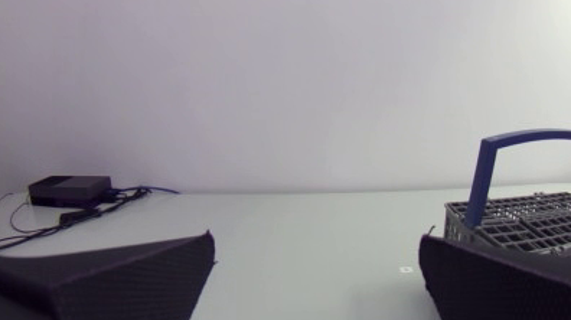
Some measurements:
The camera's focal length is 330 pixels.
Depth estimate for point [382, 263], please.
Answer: Approximately 45.5 cm.
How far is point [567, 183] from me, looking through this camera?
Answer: Approximately 72.8 cm.
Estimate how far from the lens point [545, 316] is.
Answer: Approximately 4.2 cm.
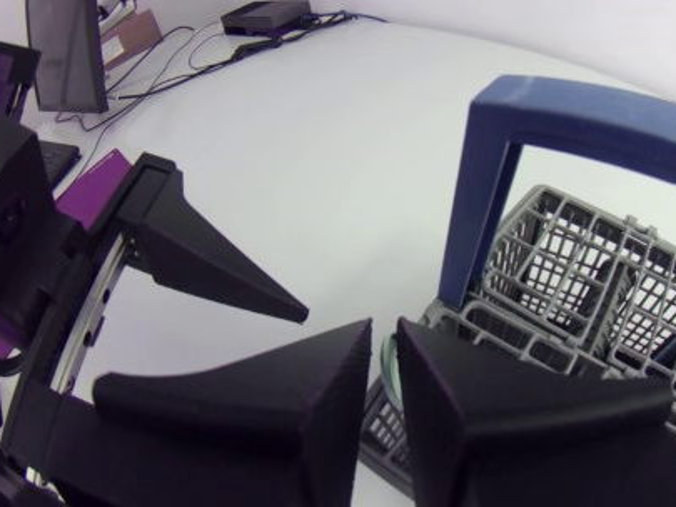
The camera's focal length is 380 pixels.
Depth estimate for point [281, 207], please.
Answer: Approximately 37.4 cm.
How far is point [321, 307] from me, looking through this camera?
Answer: Approximately 29.3 cm.
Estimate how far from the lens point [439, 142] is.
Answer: Approximately 38.6 cm.
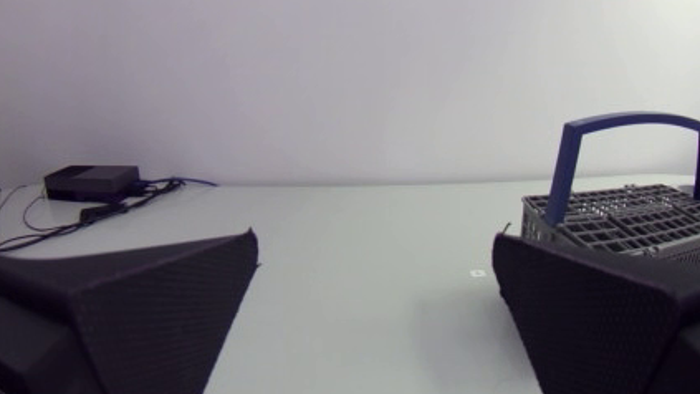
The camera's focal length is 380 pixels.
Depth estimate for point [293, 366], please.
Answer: Approximately 31.3 cm.
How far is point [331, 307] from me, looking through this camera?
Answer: Approximately 40.2 cm.
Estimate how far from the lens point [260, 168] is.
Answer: Approximately 81.6 cm.
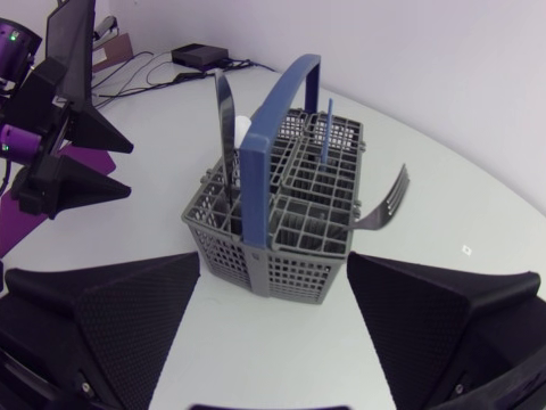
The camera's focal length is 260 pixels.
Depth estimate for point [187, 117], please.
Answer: Approximately 56.7 cm.
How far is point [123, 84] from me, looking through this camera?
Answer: Approximately 76.9 cm.
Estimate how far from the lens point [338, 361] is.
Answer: Approximately 24.0 cm.
